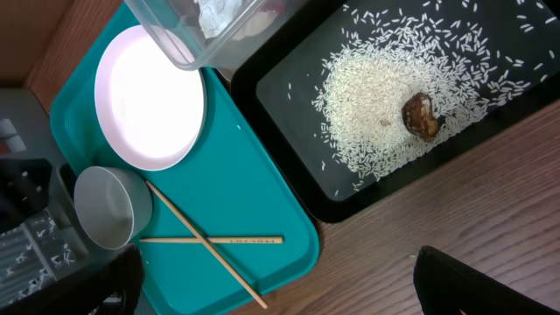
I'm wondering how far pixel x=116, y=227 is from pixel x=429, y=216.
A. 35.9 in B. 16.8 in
B
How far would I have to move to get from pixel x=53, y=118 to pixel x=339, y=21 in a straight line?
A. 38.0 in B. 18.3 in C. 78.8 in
B
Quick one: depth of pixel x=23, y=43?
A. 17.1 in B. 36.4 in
A
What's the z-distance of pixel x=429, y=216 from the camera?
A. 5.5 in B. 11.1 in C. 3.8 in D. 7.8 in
B
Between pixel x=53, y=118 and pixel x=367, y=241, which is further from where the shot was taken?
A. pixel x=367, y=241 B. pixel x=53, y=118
B
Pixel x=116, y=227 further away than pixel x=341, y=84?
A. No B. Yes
B
